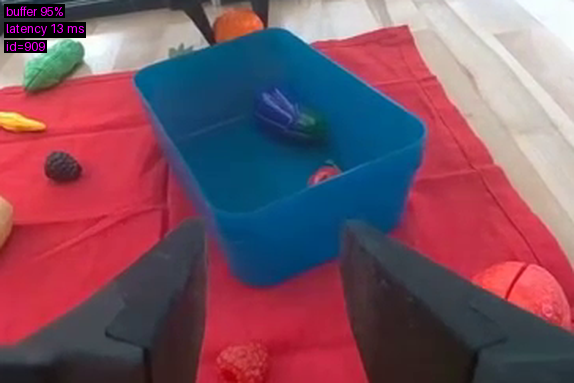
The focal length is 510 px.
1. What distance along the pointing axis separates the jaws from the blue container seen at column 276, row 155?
27.3 cm
